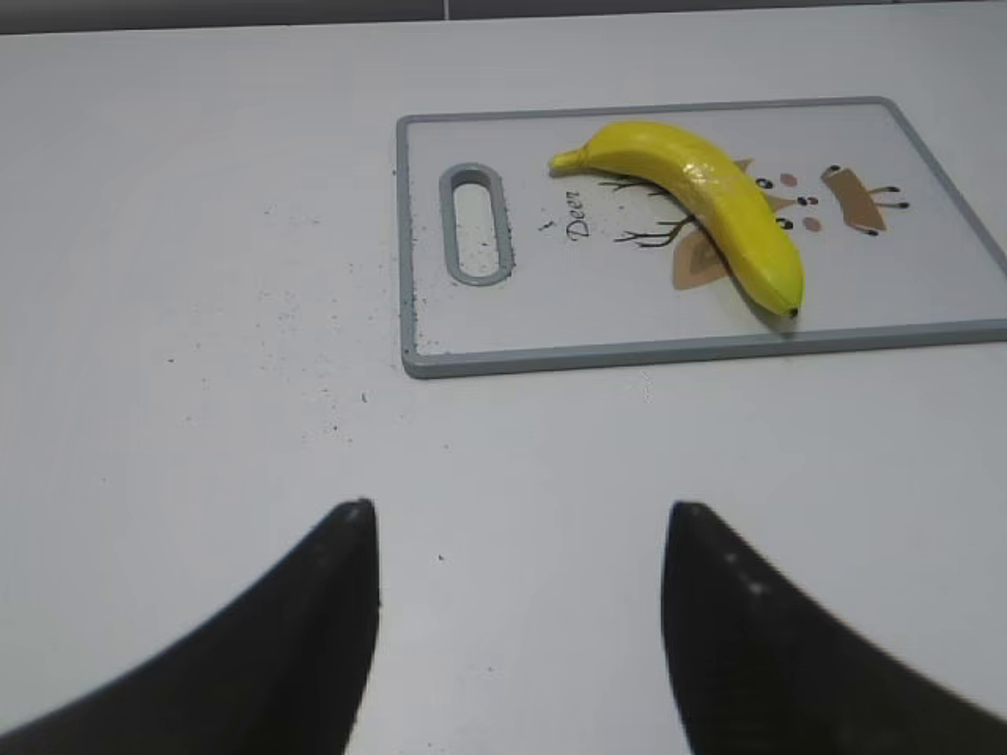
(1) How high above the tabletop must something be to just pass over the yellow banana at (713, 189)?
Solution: About 1.4 inches
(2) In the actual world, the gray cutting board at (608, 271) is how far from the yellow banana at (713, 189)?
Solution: About 3.1 inches
